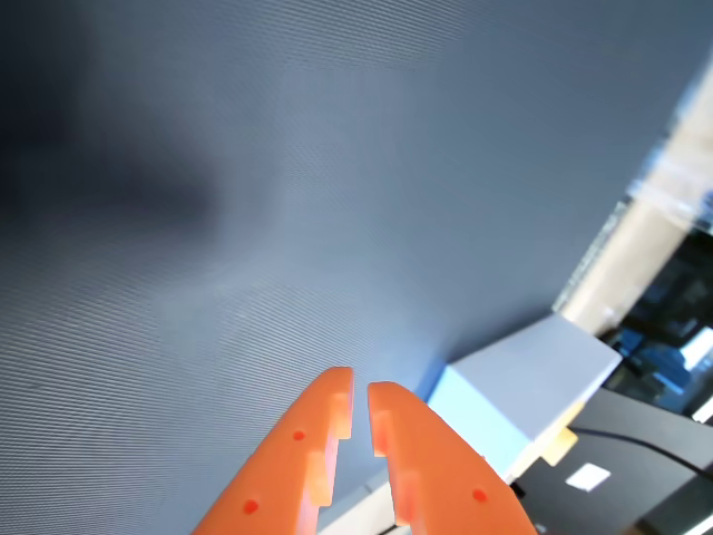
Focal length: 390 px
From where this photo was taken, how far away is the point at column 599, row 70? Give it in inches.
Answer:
9.3 in
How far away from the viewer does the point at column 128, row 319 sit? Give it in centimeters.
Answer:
13.4 cm
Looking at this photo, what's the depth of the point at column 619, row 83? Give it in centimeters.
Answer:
25.9 cm
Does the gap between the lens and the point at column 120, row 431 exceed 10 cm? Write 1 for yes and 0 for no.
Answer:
1
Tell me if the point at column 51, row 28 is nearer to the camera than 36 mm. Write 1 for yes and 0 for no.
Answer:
0
